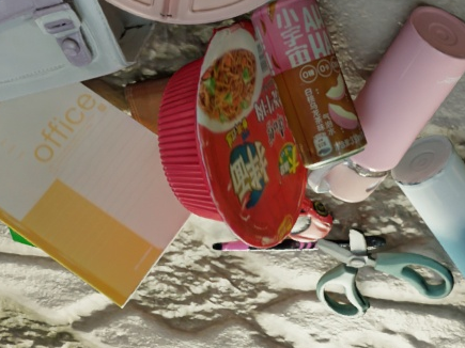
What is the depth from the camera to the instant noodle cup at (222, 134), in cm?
83.5
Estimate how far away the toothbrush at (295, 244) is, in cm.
102.5
